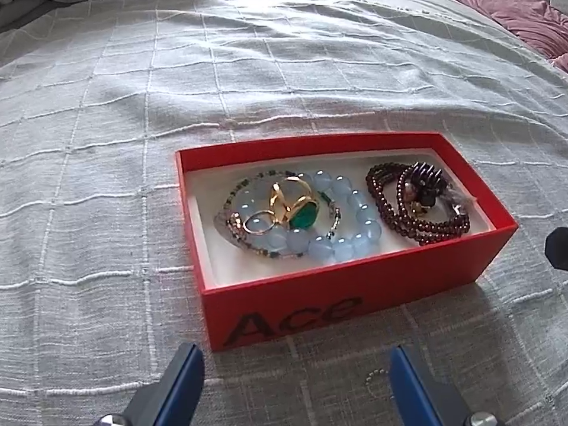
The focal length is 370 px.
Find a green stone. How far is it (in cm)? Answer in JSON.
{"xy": [305, 217], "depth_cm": 18.0}
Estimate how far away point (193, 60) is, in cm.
37.0
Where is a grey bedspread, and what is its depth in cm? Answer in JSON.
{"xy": [15, 284], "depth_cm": 18.2}
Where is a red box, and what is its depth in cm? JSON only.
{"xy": [256, 310], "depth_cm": 15.6}
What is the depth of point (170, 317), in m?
0.187
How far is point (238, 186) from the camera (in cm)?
19.4
